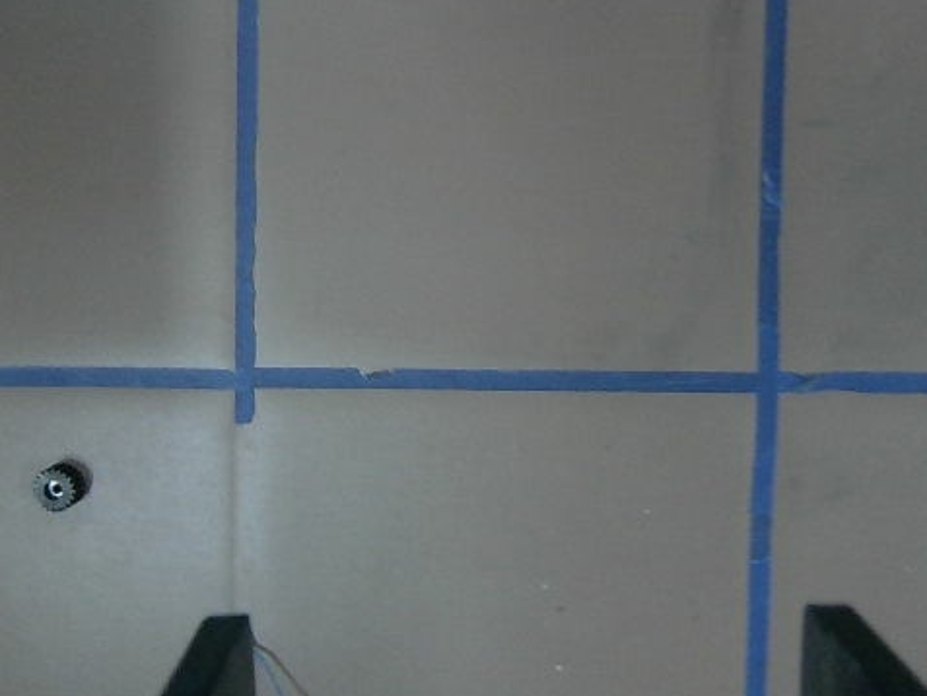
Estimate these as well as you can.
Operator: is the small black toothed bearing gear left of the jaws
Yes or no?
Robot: Yes
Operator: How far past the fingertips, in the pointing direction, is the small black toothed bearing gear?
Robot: 26.7 cm
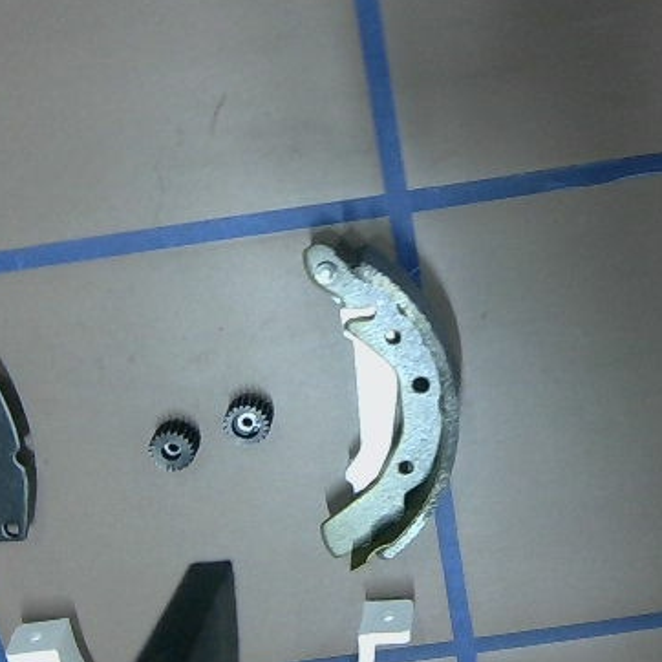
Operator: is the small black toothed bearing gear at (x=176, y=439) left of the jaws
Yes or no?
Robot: Yes
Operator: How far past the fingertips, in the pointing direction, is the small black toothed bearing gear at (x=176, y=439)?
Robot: 24.3 cm
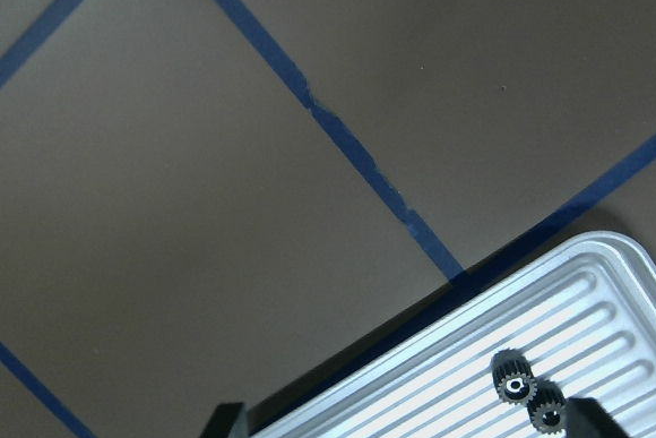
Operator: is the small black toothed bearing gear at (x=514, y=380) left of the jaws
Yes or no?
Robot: No
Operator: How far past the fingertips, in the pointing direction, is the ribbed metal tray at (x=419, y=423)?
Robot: 13.1 cm
